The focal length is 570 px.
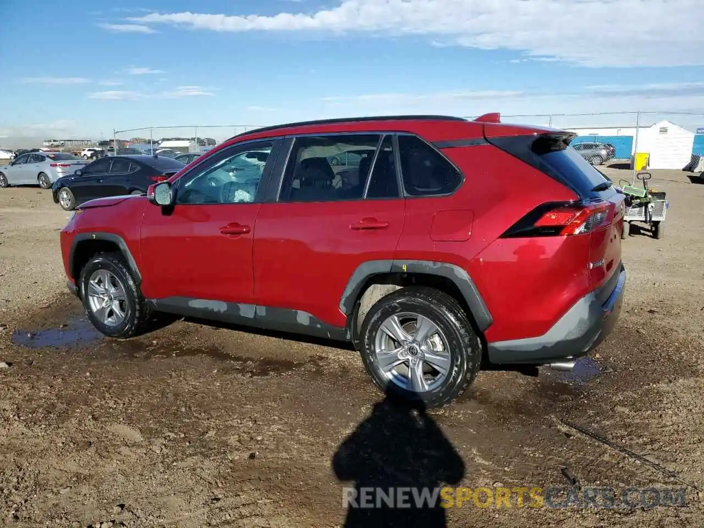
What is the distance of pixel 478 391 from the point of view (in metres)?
4.08

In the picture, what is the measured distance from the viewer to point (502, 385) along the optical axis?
13.7 feet

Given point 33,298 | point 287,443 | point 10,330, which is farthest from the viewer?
point 33,298

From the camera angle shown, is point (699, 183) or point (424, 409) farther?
point (699, 183)

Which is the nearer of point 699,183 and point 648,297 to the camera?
point 648,297

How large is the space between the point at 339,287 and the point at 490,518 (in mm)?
1720

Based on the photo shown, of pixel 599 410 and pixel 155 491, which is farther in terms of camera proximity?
pixel 599 410

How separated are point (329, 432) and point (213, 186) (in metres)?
2.19

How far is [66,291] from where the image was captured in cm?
694

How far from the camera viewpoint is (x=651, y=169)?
33.1 meters

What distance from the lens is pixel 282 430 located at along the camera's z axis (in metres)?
3.53

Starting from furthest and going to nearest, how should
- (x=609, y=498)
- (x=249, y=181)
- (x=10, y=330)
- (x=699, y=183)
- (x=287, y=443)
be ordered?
1. (x=699, y=183)
2. (x=10, y=330)
3. (x=249, y=181)
4. (x=287, y=443)
5. (x=609, y=498)

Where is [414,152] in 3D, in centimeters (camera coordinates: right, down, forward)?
(41, -73, 372)

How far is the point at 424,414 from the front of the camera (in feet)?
12.2

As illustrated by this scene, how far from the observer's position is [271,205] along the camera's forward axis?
415cm

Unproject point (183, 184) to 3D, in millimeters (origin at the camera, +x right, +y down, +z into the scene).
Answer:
(-1370, -648, 4656)

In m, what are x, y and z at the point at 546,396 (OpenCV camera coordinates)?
(1.37, 0.93, 4.01)

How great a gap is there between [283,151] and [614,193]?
92.3 inches

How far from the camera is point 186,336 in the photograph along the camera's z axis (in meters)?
5.33

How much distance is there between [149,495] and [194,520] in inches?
13.0

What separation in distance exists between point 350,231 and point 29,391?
8.49 ft

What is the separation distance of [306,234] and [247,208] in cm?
61

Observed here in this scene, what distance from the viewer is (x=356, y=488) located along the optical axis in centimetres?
292
